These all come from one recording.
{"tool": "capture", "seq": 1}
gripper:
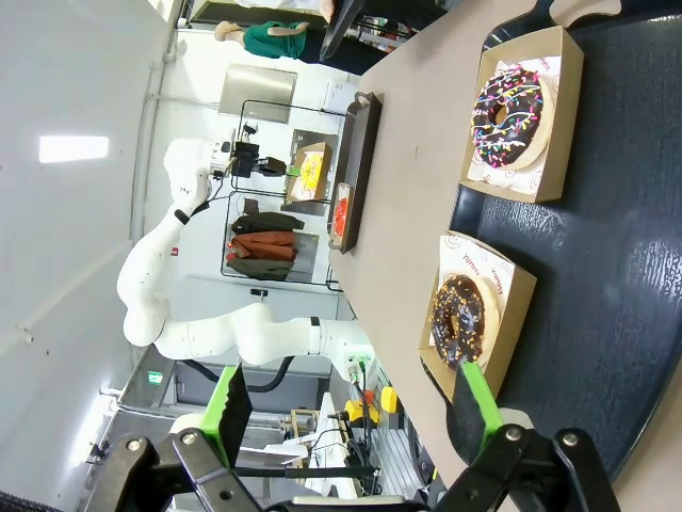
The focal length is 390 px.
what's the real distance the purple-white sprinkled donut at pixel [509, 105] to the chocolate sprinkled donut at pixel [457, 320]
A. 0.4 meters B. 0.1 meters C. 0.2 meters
C.
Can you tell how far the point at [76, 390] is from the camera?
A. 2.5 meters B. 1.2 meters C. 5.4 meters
A.
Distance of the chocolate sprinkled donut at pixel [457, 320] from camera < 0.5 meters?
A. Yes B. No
A.
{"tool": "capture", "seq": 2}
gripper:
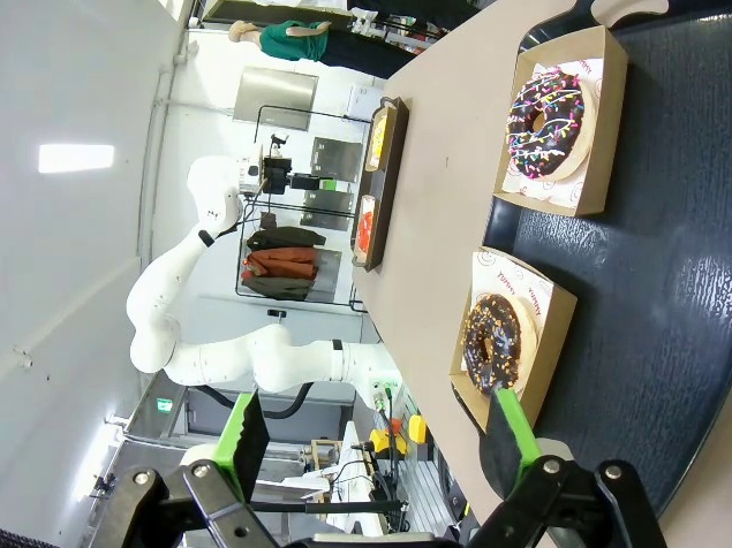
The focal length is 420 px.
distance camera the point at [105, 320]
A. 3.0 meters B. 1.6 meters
A.
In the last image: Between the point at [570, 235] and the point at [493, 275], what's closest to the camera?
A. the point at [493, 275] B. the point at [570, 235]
B.
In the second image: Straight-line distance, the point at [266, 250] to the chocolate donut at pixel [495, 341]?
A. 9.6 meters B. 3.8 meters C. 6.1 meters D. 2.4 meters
B.
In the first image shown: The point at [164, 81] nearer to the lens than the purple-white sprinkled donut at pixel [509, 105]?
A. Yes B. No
B.
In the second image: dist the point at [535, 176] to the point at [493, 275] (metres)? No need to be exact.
0.1 meters
